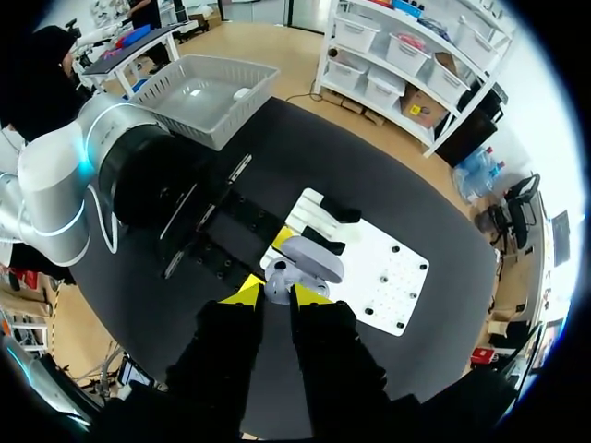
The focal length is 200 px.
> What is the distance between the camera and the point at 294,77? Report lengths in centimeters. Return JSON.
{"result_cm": 156.5}
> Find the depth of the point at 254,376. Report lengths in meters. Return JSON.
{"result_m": 0.239}
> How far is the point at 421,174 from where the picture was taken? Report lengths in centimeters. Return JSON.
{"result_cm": 128.5}
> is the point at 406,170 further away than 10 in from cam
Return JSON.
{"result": true}
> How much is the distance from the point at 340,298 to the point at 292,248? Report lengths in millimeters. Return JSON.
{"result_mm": 209}
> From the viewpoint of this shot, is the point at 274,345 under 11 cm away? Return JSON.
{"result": false}
